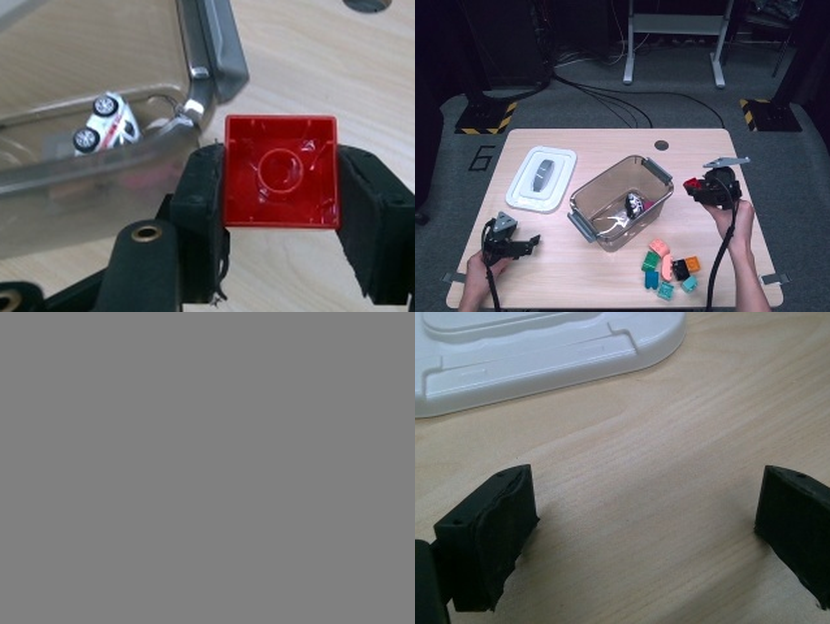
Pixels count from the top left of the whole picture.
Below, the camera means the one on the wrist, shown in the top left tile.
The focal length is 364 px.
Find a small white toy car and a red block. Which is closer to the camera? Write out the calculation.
Small white toy car: pixel (105, 124), depth ≈ 24.9 cm
Red block: pixel (280, 170), depth ≈ 10.3 cm
Compare the depths: 10.3 < 24.9
Answer: red block
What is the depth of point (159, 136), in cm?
14.2
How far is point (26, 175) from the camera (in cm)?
13.6
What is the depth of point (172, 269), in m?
0.060
